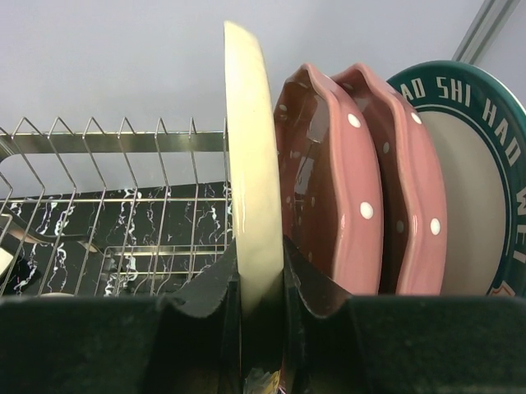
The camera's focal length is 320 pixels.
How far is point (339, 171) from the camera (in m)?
0.12
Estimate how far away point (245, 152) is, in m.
0.10
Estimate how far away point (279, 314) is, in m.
0.10
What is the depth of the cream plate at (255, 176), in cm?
9.7
